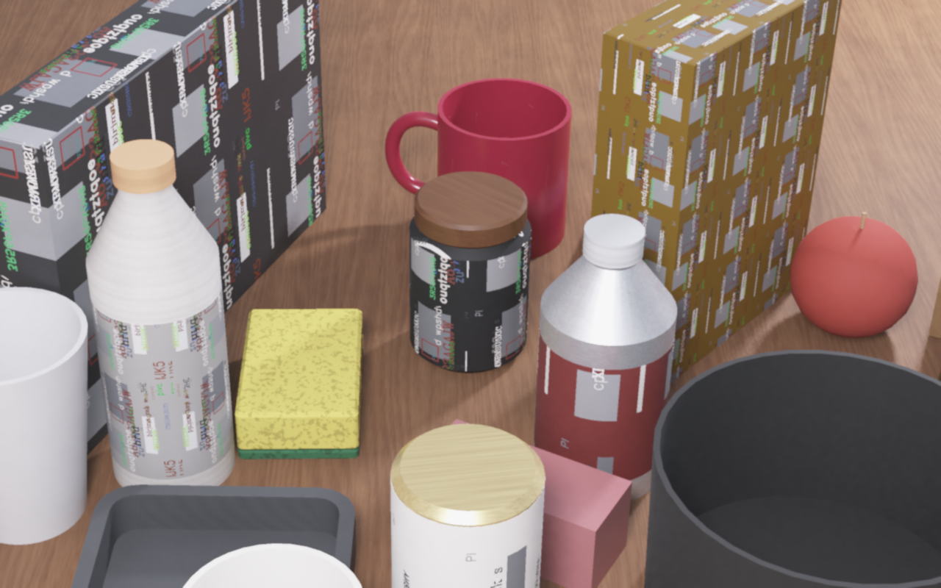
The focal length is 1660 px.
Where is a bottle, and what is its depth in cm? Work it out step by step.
Location: (159, 328)
Opposite edges: (94, 320), (222, 308)
Span in pixels = √((222 - 94)² + (320 - 308)²) = 129 px
Physical span ≈ 6.3 cm
Depth = focal length × physical span / span in pixels = 1660 × 6.3 / 129 = 81.1 cm
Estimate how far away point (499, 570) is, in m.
0.700
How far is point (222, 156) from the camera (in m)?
0.962
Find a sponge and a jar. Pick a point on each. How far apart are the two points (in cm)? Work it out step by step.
Sponge: pixel (301, 385), depth ≈ 90.2 cm
Jar: pixel (469, 271), depth ≈ 92.0 cm
Offset across the image ≈ 11.1 cm
Depth offset = 92.0 - 90.2 = 1.8 cm
Distance = √(offset across the image² + depth offset²) = √(11.1² + 1.8²) = 11.2 cm
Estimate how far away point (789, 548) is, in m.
0.840
